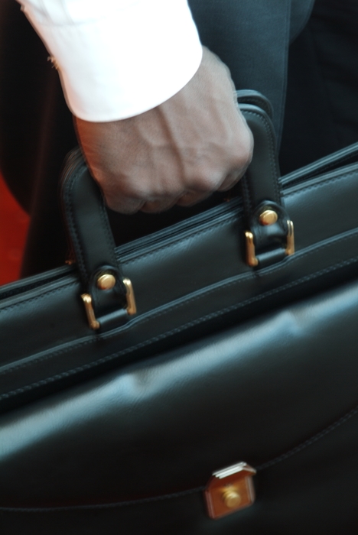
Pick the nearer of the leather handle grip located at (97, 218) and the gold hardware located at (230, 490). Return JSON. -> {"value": "leather handle grip"}
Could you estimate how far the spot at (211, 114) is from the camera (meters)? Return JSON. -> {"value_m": 0.442}
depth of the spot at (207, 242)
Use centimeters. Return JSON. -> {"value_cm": 50.2}
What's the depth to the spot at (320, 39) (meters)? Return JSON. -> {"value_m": 0.678}
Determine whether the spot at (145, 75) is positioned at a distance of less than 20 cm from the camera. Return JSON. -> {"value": false}
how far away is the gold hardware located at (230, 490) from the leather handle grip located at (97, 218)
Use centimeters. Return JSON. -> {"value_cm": 19.5}
